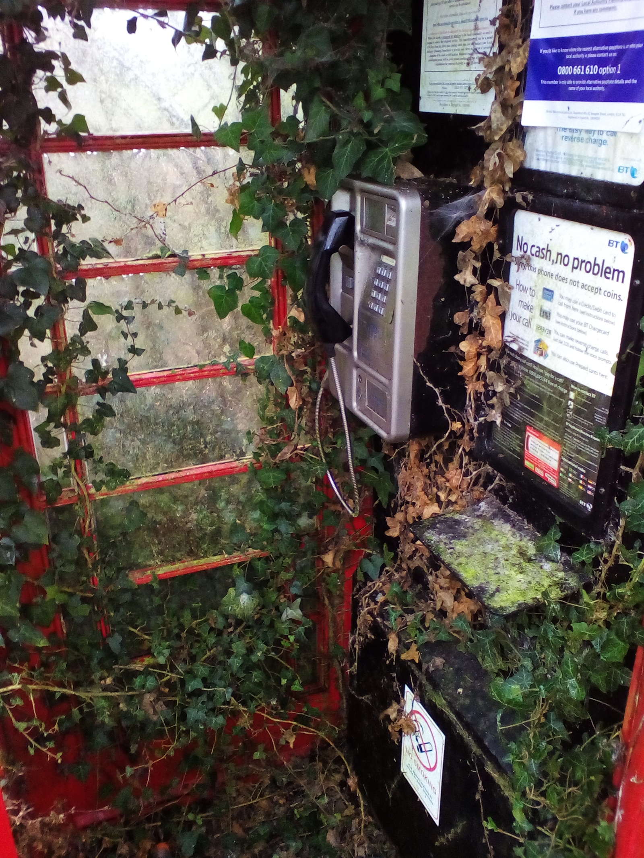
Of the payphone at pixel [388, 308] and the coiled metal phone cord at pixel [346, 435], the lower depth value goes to the payphone.
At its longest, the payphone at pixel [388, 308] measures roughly 47.2 centimetres.
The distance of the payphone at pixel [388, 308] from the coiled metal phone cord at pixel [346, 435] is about 29.4 centimetres.
